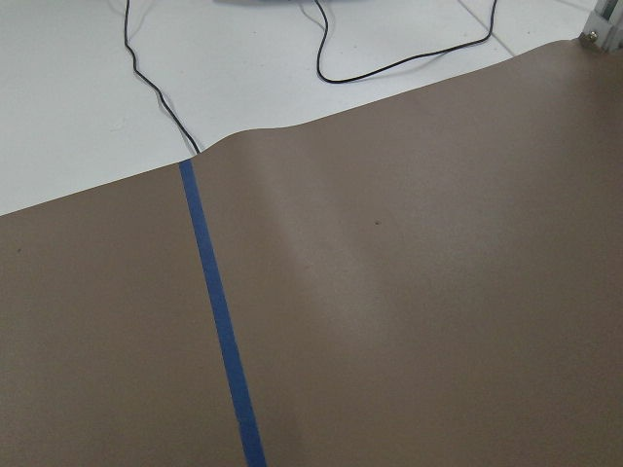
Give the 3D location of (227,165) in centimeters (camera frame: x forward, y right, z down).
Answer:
(36.1, -6.8, -5.6)

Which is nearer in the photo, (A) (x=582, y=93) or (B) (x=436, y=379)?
(B) (x=436, y=379)

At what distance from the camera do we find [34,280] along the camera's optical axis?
1.048 ft

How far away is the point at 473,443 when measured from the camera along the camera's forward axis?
0.24 metres

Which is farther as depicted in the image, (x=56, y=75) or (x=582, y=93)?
(x=56, y=75)

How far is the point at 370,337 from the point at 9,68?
67.3 cm

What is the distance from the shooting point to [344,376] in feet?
0.86

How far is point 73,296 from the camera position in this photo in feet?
1.02

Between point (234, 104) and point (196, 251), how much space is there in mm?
297

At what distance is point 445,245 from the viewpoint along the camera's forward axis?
0.998 ft

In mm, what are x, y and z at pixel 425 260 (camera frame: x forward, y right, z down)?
(300, 75, 16)

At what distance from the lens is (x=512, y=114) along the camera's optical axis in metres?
0.36

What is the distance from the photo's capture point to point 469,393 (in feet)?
0.82

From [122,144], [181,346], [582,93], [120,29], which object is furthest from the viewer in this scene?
[120,29]

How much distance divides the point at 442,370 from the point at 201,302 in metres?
0.16

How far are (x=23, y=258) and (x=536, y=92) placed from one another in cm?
42.1

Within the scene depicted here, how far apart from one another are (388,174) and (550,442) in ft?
0.65

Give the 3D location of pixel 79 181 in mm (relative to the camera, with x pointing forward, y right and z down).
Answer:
(514, -264, -62)

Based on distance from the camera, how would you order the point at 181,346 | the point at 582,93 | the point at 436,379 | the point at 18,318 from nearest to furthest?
1. the point at 436,379
2. the point at 181,346
3. the point at 18,318
4. the point at 582,93

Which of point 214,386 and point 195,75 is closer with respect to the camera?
point 214,386

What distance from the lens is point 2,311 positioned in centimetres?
30.8

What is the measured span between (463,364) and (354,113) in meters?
0.22

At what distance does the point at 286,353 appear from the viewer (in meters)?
0.27
